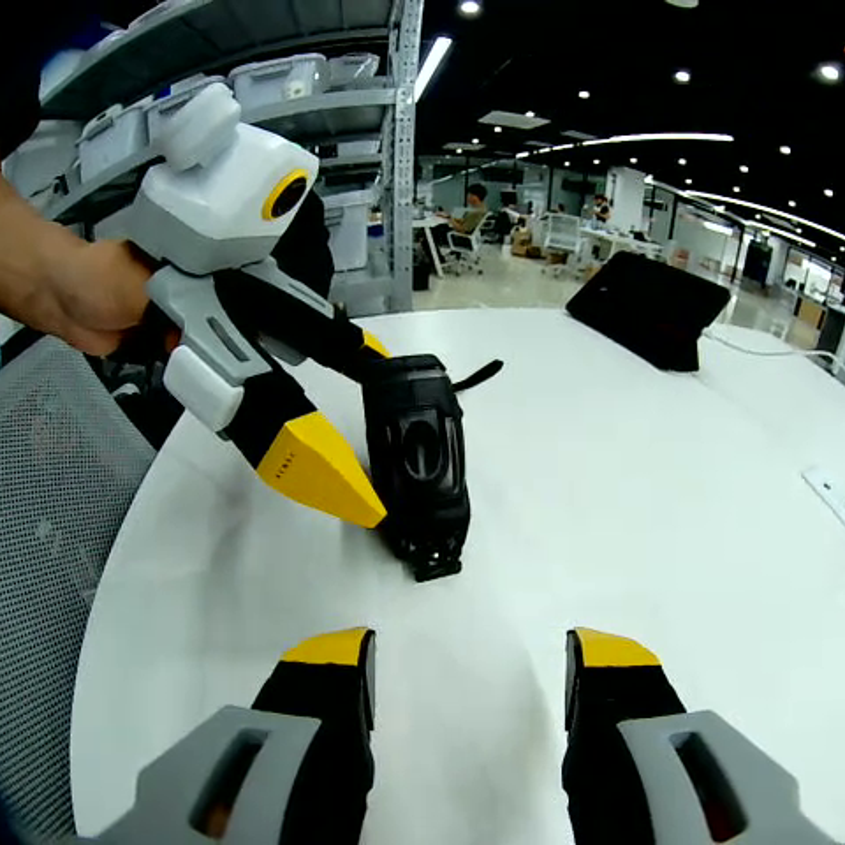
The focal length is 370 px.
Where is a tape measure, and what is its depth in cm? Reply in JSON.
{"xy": [423, 458], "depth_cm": 15.8}
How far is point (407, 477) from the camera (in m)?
0.161
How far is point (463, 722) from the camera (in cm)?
12.2
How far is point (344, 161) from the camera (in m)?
1.561
